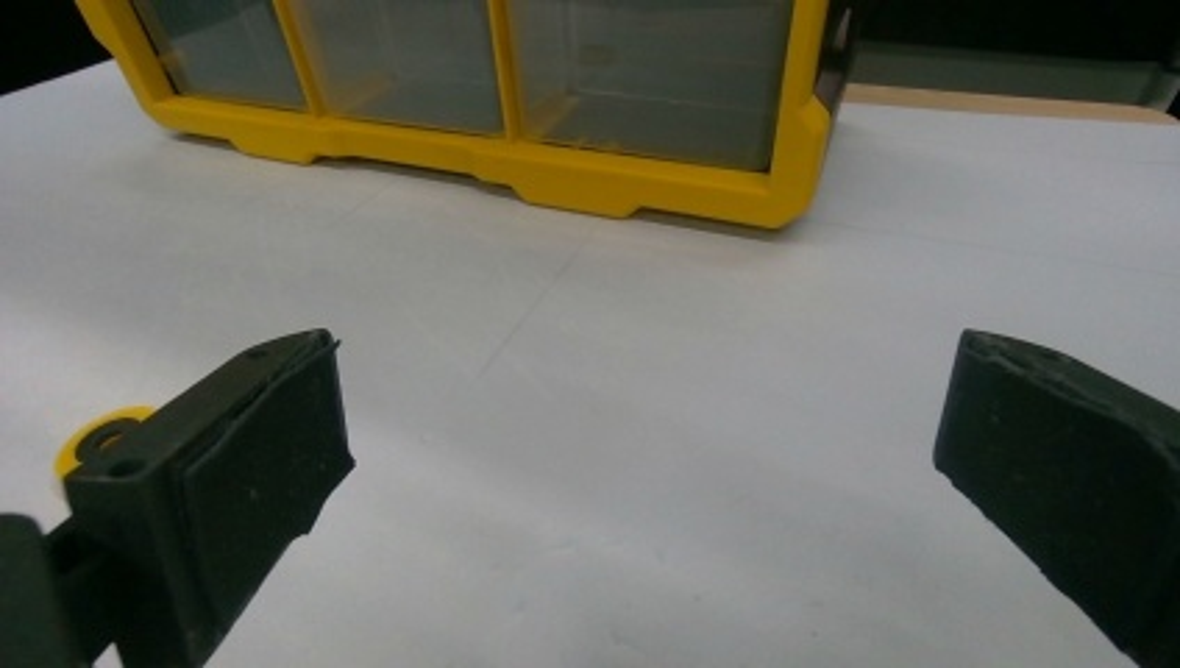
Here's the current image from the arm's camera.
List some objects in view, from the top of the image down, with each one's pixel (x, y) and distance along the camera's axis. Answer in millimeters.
- yellow storage box: [719, 109], 229 mm
- yellow round object: [68, 457], 180 mm

